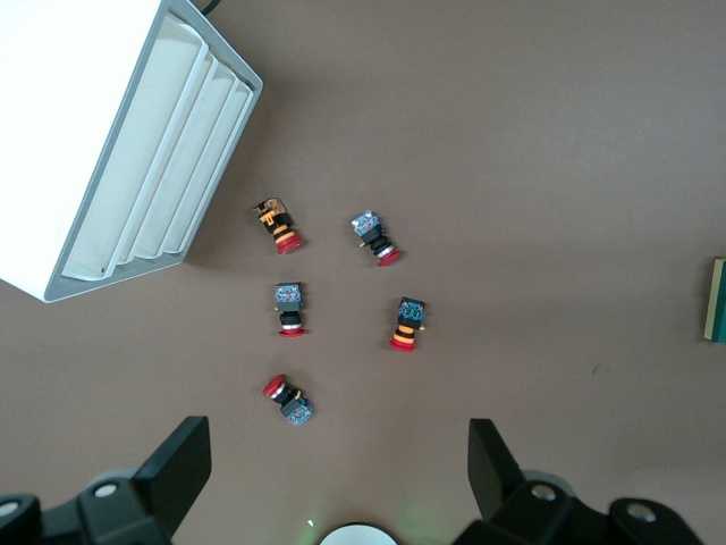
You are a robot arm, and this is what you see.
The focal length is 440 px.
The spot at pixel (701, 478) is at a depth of 70.5 centimetres.
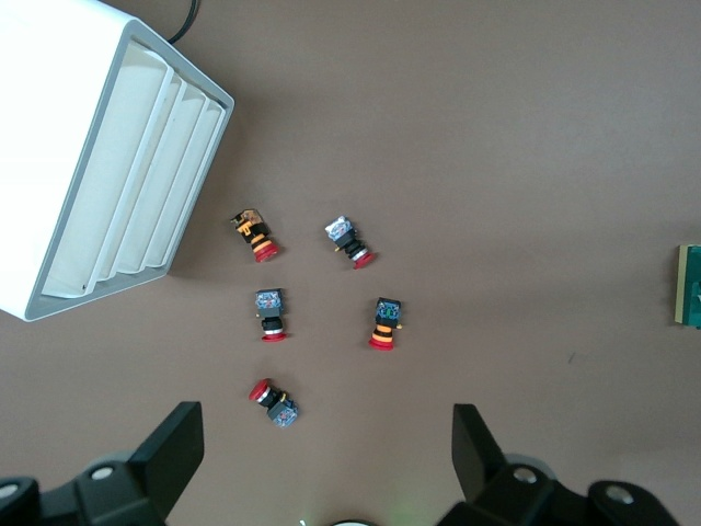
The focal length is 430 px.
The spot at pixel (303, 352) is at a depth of 67.6 centimetres.
